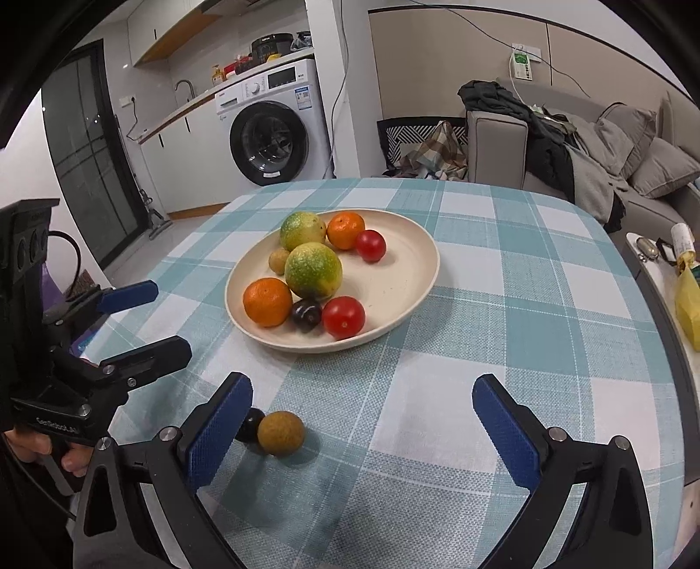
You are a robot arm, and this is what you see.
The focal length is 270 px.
closest between the washing machine at column 271, row 127 and the dark plum at column 250, row 426 ... The dark plum
range delta the spot at pixel column 467, row 369 minus the brown fruit at column 280, row 433 ... 1.6 inches
the spot at pixel column 182, row 184/the cream plate at column 406, row 272 closer to camera ... The cream plate at column 406, row 272
greater camera distance (the spot at pixel column 430, row 414, the spot at pixel column 195, row 225) ... The spot at pixel column 195, row 225
